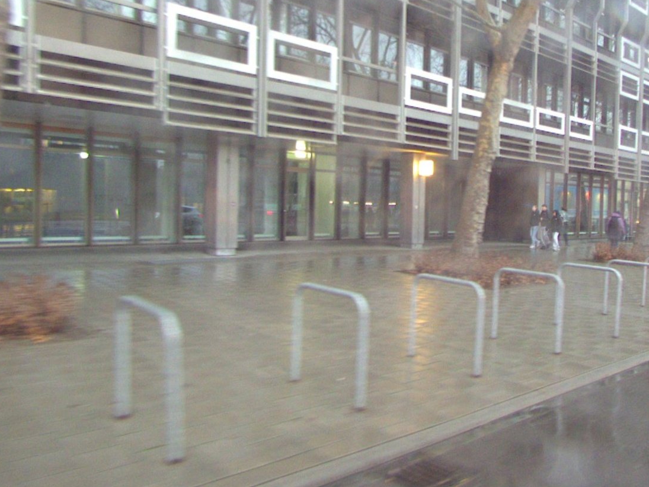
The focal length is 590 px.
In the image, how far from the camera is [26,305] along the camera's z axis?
6563mm

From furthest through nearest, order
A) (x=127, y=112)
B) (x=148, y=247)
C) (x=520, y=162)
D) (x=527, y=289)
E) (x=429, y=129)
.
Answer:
1. (x=520, y=162)
2. (x=429, y=129)
3. (x=148, y=247)
4. (x=127, y=112)
5. (x=527, y=289)

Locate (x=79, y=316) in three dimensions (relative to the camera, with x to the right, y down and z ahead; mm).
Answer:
(-3003, 859, 7426)

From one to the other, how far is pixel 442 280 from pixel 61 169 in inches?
770

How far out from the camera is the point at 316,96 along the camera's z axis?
594 inches

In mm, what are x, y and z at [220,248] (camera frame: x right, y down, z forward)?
(-2661, 114, 15249)

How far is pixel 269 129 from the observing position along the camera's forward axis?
14.9 m

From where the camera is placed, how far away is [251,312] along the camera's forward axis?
317 inches

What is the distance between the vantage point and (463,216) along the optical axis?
43.7 ft

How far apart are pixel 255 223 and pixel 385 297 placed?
39.4 feet

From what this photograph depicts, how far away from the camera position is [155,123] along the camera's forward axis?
48.8 ft

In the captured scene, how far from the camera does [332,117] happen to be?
1558cm

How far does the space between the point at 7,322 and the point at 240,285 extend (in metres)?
4.44

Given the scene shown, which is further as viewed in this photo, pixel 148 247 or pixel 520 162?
pixel 520 162

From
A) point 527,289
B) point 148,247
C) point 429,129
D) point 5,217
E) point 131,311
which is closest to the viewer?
point 131,311

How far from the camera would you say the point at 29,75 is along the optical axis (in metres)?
11.7

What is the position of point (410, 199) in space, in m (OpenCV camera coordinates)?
(2.96, -1.46, 20.00)

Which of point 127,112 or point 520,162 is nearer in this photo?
point 127,112

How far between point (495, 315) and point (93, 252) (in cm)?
995

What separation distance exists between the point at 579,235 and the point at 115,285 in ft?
74.7

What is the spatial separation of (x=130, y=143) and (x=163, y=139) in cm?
88

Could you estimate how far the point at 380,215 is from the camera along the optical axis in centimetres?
2678

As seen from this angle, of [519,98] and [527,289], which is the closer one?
[527,289]
